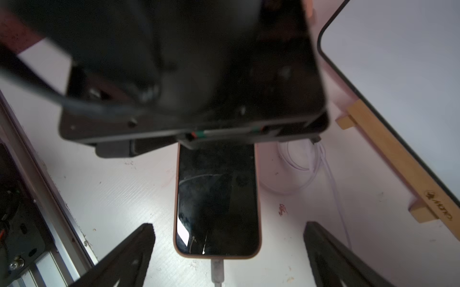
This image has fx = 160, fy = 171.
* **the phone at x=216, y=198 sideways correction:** left 1.0 cm
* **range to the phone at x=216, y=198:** 13.9 cm
